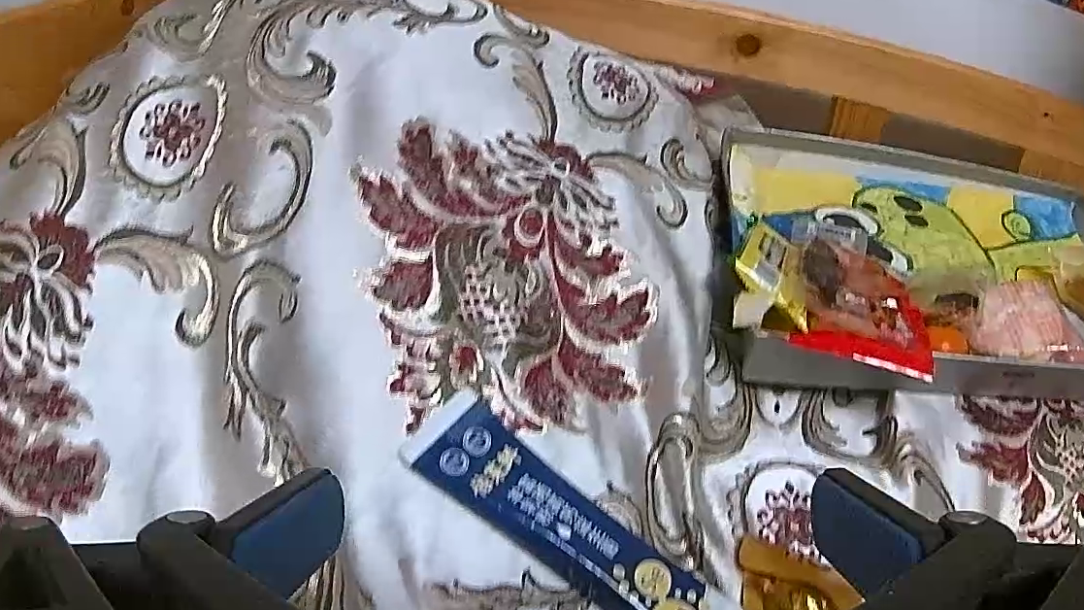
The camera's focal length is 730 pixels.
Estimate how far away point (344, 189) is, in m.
0.318
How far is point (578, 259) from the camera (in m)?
0.362
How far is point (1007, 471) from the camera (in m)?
0.341
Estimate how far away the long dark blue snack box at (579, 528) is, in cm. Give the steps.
Real span ~ 3.5 cm
Edge pixels: (548, 569), (599, 503)
Apparent span = sqrt((599 - 548)**2 + (569 - 503)**2) = 83 px
Distance = focal length * real span / apparent span = 730 * 3.5 / 83 = 30.8 cm
